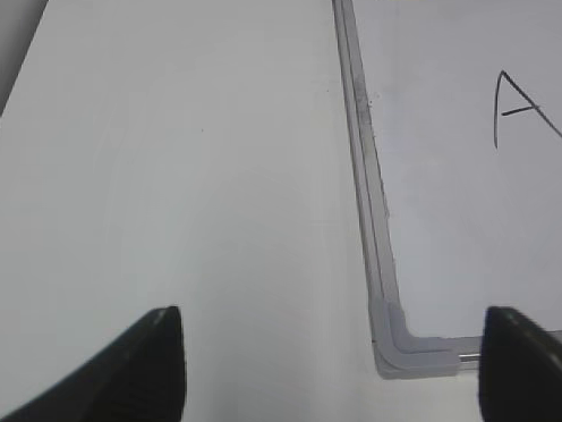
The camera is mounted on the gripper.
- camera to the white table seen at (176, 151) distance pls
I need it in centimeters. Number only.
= 47.4
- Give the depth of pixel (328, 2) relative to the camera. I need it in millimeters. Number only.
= 576
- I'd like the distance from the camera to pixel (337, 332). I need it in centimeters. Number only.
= 36.1
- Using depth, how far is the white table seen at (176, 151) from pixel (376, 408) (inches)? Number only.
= 10.4
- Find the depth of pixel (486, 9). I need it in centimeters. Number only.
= 53.2
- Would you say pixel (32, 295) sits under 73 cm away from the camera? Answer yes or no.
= Yes.
